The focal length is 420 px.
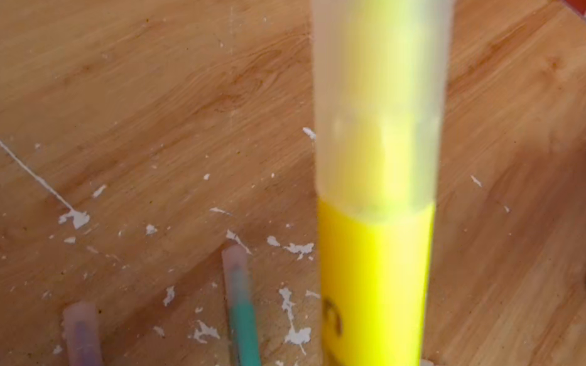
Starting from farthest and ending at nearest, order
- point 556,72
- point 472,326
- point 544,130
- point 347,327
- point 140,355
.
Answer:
point 556,72 → point 544,130 → point 472,326 → point 140,355 → point 347,327

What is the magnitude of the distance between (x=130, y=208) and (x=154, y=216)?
0.054 ft

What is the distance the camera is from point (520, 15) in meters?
0.451

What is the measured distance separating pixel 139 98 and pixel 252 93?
0.085m

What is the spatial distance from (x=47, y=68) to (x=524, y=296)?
39.3 cm

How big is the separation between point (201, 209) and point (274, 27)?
179 millimetres

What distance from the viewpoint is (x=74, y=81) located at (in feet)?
1.130

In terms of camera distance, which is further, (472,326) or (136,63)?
(136,63)

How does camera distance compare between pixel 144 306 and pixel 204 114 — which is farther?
pixel 204 114

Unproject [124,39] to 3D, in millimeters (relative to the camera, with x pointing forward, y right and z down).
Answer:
(367, -132, -109)

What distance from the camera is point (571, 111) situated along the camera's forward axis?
0.394 meters

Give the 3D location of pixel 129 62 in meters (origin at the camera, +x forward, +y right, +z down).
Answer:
(0.358, -0.125, -0.089)

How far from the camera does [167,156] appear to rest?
1.064 ft

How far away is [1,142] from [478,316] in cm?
34.8

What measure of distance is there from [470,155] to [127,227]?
27.4 centimetres

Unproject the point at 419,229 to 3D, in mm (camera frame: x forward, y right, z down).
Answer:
(51, 16, 5)

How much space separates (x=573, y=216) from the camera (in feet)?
1.108

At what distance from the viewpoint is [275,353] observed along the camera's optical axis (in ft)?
0.888

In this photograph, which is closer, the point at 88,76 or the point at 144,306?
the point at 144,306

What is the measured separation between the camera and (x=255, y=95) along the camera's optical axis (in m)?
0.357

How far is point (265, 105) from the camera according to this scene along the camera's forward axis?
355 millimetres

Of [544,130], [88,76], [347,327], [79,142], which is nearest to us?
[347,327]

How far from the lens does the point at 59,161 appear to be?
12.37 inches
